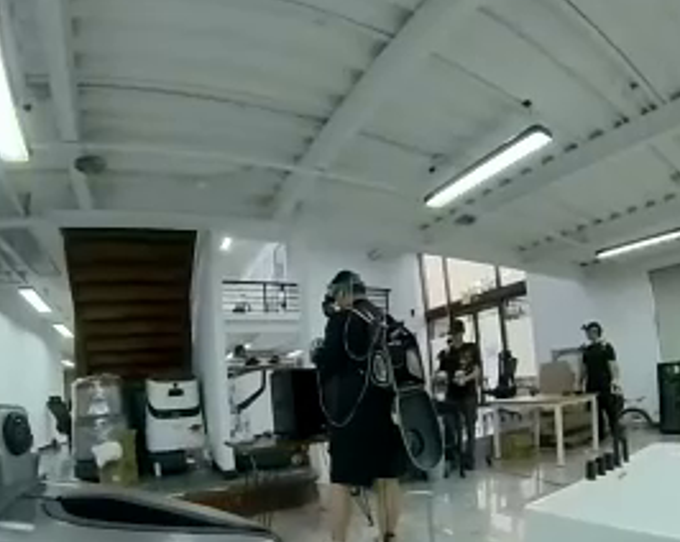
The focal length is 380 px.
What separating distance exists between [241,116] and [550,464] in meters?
4.370

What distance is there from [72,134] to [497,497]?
159.10 inches

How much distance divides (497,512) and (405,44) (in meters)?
3.055

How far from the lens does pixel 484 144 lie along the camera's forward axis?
2938 millimetres

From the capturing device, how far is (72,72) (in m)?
1.760

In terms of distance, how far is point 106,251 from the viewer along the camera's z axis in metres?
3.456

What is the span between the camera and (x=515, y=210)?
4.170 metres

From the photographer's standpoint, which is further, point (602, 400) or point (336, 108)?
point (602, 400)

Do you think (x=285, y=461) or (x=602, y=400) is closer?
(x=285, y=461)

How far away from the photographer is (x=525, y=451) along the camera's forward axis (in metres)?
4.223

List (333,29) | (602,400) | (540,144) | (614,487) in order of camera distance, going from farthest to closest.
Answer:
(602,400) → (540,144) → (333,29) → (614,487)

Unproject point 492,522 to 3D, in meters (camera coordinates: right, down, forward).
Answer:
(1.090, 1.676, 2.160)

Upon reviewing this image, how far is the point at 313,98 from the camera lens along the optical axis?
8.028 ft

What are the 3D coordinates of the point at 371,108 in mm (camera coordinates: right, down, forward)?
(187, -968, 2326)

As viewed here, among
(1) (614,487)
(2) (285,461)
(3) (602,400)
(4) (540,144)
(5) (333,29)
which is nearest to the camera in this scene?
(1) (614,487)

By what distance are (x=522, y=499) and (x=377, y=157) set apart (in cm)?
300.0

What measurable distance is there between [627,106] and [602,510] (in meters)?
2.684

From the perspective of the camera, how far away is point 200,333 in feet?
12.362

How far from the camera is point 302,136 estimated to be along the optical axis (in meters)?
2.813

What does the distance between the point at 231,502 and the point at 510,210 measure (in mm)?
4063

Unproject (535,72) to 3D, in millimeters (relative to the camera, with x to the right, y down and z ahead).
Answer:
(1164, -1261, 2235)

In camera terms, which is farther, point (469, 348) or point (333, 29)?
point (469, 348)

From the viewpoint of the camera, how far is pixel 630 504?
966 millimetres
